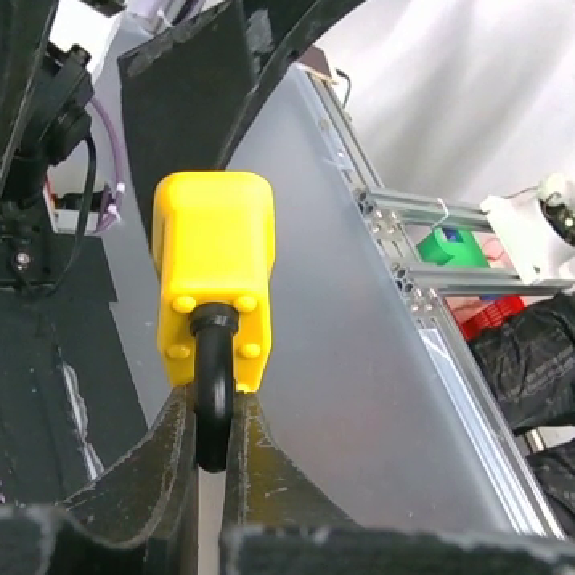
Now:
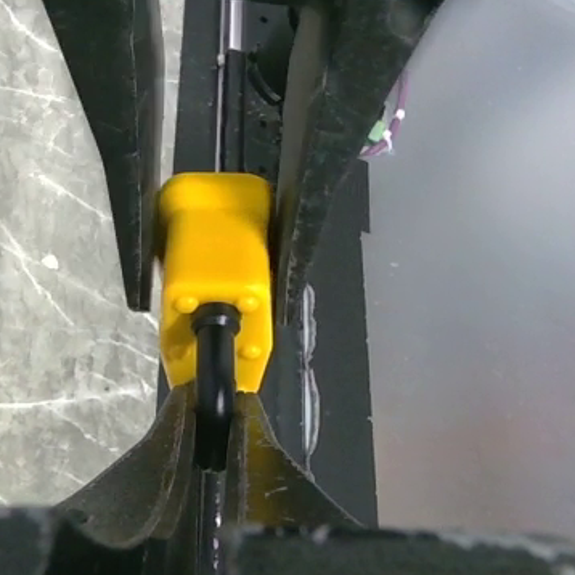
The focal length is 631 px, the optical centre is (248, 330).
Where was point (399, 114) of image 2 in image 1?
[120, 188]
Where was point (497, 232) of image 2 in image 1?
hidden
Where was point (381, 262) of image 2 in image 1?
[136, 325]
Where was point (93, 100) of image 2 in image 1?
moved
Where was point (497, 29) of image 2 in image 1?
hidden
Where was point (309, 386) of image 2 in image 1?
[91, 460]
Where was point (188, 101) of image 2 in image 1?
out of view
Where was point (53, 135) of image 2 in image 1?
out of view
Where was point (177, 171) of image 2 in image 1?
out of view
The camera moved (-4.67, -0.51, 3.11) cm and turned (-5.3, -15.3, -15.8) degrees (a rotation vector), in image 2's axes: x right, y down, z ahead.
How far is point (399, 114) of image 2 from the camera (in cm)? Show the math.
In image 1: (120, 188)
Lens distortion: small
With the camera's turn undone = (120, 188) rotated by (5.3, 15.3, 15.8) degrees = (339, 120)
Disparity in x = 339 - 399 = -60 px
Pixels from centre = 339 - 248 = 91 px
Depth = (focal length * move right - pixels from centre * move ahead) / disparity = (631 * (-4.67) - 91 * 3.11) / (-60) = (-2946.77 - 283.01) / (-60) = -3229.78 / (-60) = 53.8 cm
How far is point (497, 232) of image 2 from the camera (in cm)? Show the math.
In image 1: hidden, so can't triangulate
Depth: about 56.2 cm
